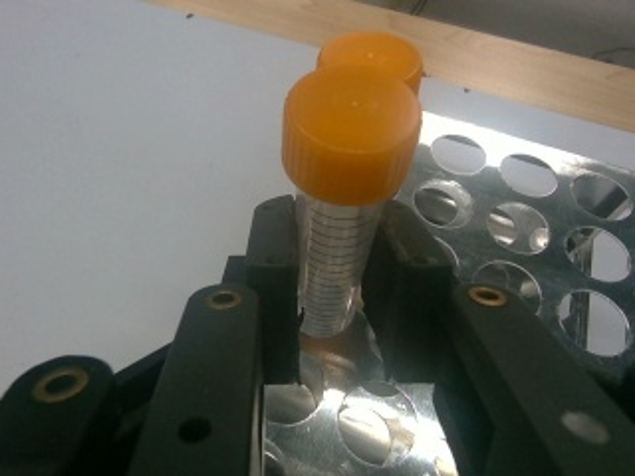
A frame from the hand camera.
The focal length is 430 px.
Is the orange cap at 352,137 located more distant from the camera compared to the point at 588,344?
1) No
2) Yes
1
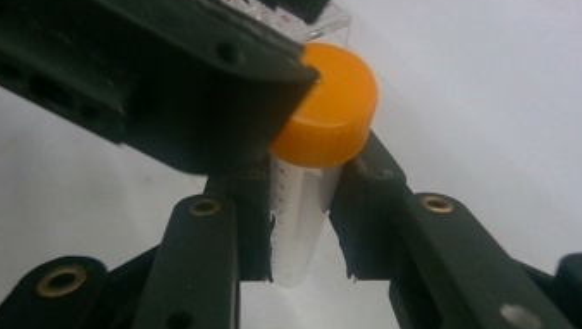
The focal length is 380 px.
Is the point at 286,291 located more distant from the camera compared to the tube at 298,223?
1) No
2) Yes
2
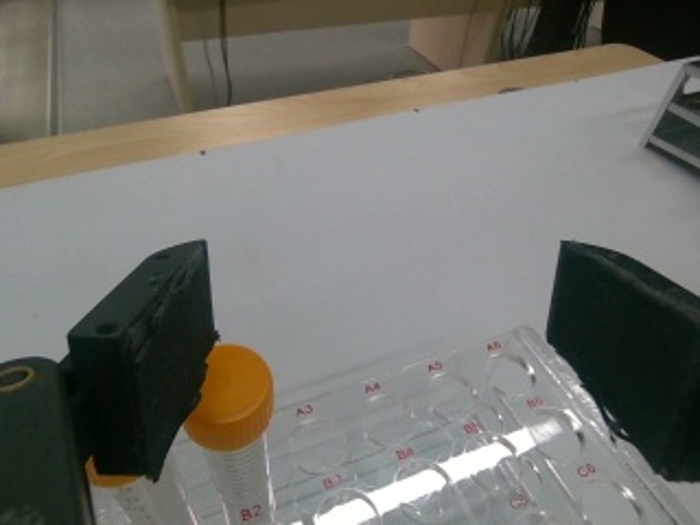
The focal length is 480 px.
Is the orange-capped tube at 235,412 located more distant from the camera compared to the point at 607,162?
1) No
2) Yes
1
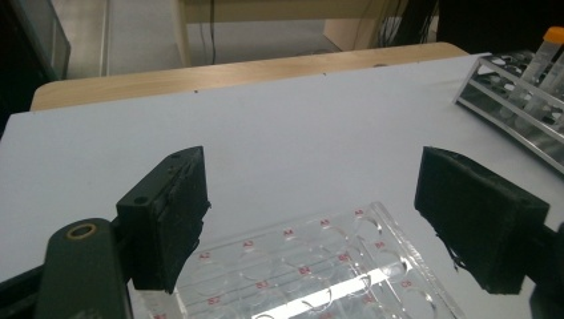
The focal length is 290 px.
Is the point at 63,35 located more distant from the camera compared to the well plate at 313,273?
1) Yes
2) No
1
